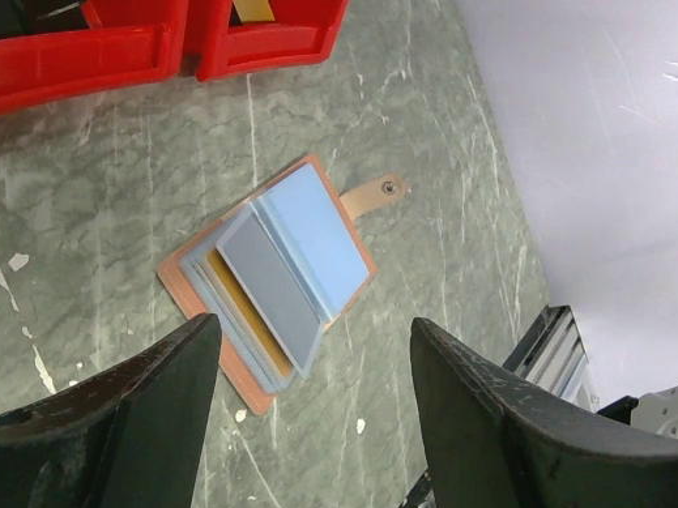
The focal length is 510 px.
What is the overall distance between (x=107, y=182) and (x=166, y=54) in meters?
0.070

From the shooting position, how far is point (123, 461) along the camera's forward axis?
0.079 m

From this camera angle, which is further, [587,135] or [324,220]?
[587,135]

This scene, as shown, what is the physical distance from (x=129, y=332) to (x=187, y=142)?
4.57 inches

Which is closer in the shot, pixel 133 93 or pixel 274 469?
pixel 133 93

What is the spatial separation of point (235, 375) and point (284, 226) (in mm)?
101

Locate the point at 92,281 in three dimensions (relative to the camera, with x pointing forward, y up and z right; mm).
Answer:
(241, -13, -119)

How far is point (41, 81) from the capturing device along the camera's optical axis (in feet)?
0.678

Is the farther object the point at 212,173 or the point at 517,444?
the point at 212,173

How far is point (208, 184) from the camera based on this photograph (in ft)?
0.998

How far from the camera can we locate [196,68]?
314 millimetres

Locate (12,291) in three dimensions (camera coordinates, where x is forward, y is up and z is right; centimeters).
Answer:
(21.4, -1.6, -14.1)

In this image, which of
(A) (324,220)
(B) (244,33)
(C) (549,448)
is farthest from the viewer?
(A) (324,220)

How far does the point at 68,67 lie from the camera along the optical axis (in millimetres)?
213

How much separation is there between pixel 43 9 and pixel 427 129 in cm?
36.6

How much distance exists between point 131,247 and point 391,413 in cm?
23.4

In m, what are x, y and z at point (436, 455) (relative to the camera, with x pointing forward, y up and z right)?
(0.118, -0.047, 0.023)

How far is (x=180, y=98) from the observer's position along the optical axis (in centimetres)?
30.1

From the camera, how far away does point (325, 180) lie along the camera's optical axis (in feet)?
1.225

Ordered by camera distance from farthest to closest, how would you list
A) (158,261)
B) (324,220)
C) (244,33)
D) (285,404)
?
(324,220)
(285,404)
(244,33)
(158,261)

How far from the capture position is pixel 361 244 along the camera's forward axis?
38.9 cm

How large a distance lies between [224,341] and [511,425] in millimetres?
219

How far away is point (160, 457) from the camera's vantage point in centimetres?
9.8
